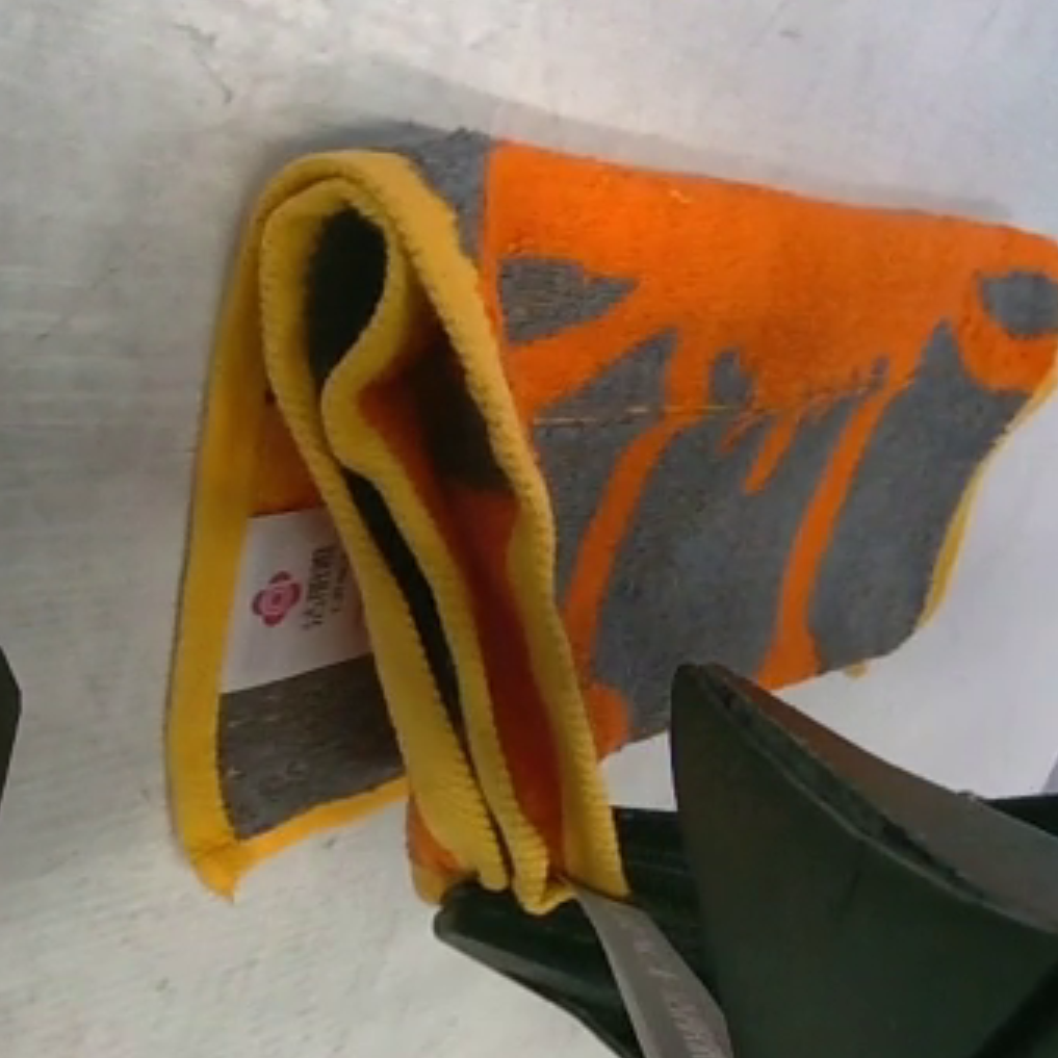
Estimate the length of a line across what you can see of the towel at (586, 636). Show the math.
Real size: about 11.8 cm
Opposite edges: (539, 911), (667, 176)
Size in the image = sqrt((667 - 539)^2 + (911 - 176)^2) = 746 px
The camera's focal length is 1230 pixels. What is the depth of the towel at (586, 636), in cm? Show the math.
Depth = focal length * real size / size in the image = 1230 * 11.8 / 746 = 19.5 cm
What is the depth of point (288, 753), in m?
0.21
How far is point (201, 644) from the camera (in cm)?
18.8
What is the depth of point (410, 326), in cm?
15.3
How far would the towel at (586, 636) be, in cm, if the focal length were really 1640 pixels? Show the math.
Depth = focal length * real size / size in the image = 1640 * 11.8 / 746 = 25.9 cm
